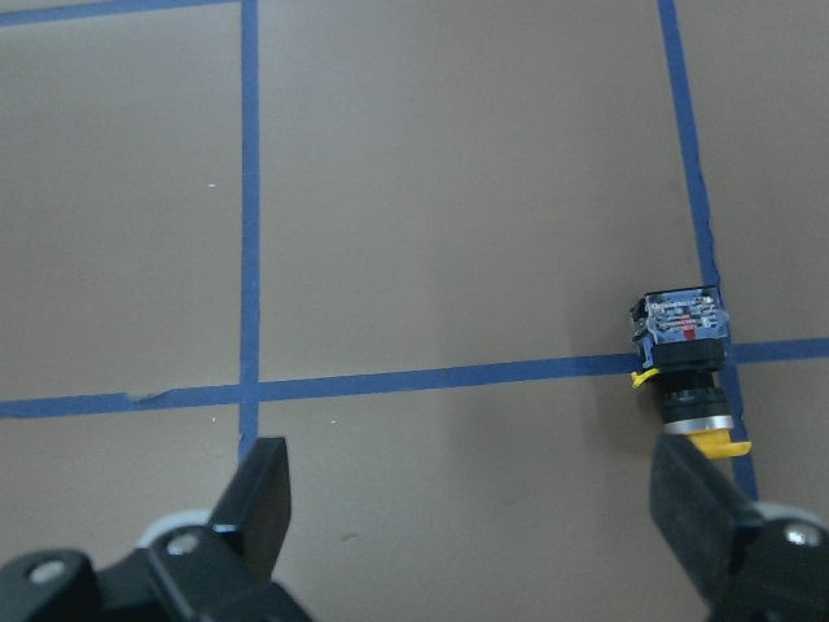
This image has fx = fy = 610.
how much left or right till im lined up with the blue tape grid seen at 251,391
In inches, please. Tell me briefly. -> Close to 4.1 inches left.
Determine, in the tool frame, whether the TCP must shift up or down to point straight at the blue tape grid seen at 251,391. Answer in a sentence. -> Shift down.
